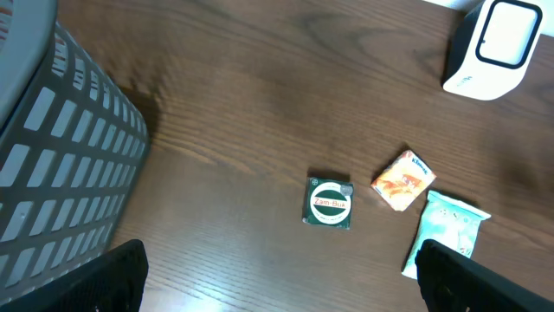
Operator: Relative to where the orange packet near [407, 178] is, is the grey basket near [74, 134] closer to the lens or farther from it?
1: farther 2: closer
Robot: 2
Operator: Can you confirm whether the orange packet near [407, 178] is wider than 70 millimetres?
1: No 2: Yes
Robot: 1
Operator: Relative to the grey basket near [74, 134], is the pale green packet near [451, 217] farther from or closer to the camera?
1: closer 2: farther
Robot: 2
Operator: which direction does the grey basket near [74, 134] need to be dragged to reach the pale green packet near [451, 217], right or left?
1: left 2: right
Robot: 2
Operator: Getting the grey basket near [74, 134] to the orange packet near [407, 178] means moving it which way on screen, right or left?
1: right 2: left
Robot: 1
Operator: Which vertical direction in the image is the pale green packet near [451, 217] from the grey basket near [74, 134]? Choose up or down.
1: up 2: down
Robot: 2
